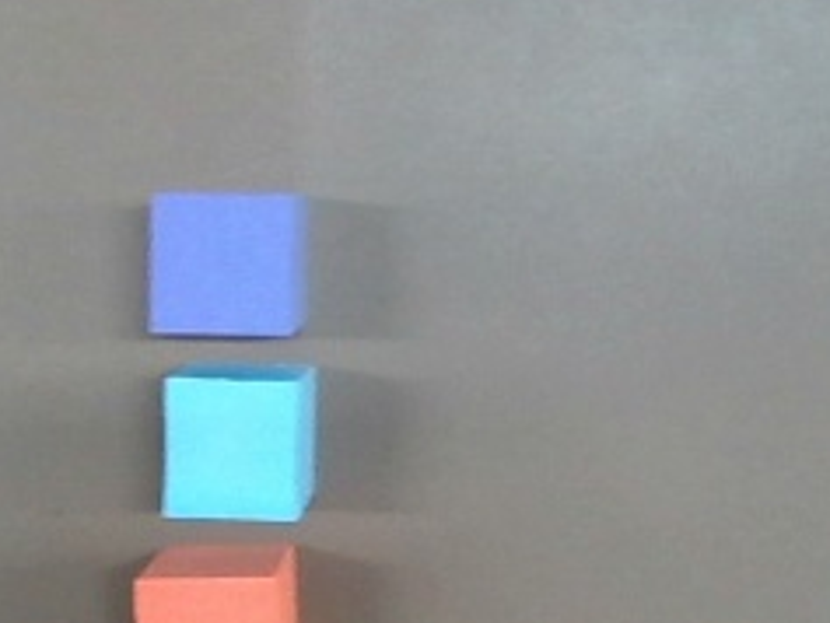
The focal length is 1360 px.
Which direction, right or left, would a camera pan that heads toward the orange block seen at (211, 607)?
left

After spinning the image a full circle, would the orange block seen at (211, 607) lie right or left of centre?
left

